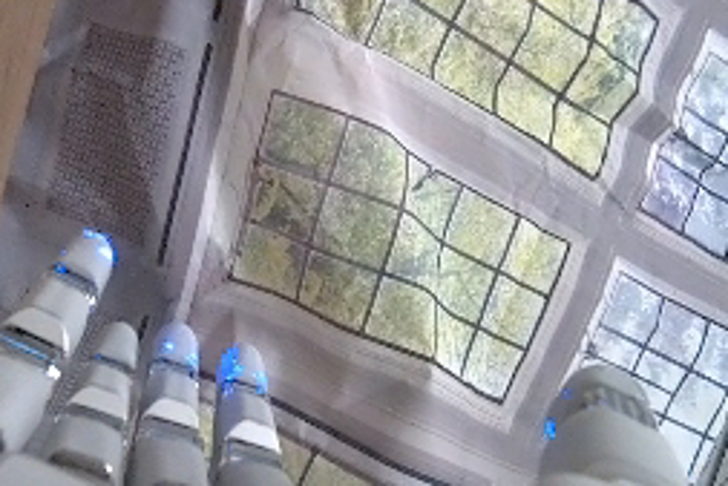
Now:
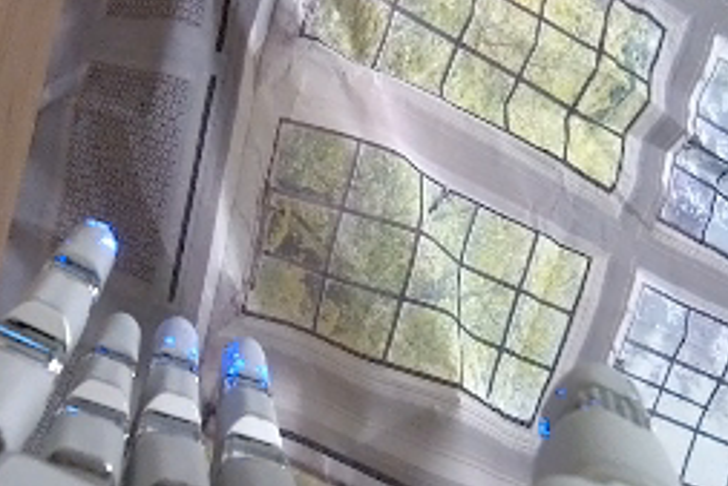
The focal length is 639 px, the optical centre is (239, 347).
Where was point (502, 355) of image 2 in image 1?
[477, 333]
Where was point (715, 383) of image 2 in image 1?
[684, 372]
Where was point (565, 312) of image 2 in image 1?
[542, 294]
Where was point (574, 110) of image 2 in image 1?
[562, 97]
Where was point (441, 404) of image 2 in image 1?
[415, 377]
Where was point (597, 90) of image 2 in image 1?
[586, 78]
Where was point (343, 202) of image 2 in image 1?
[330, 176]
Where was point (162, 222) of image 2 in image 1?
[154, 187]
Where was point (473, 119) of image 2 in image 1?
[461, 101]
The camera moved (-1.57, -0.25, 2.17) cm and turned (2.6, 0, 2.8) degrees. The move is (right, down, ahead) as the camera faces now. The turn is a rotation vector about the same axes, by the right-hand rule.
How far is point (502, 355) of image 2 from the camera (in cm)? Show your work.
Same point in image 1: (477, 333)
Lens distortion: small
With the camera's turn undone = (477, 333) rotated by (-2.6, 0, -2.8) degrees = (477, 350)
Shift in x = 477 - 502 = -25 px
Pixels from centre = 477 - 239 = 238 px
Depth = (focal length · move right - pixels from centre · move ahead) / shift = (639 · (-1.57) - 238 · 2.17) / (-25) = (-1003.23 - 516.46) / (-25) = -1519.69 / (-25) = 60.8 cm
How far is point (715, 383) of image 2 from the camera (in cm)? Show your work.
Same point in image 1: (684, 372)
Lens distortion: small
With the camera's turn undone = (684, 372) rotated by (-2.6, 0, -2.8) degrees = (686, 379)
Shift in x = 686 - 715 = -29 px
Pixels from centre = 686 - 239 = 447 px
Depth = (focal length · move right - pixels from centre · move ahead) / shift = (639 · (-1.57) - 447 · 2.17) / (-29) = (-1003.23 - 969.99) / (-29) = -1973.22 / (-29) = 68.0 cm
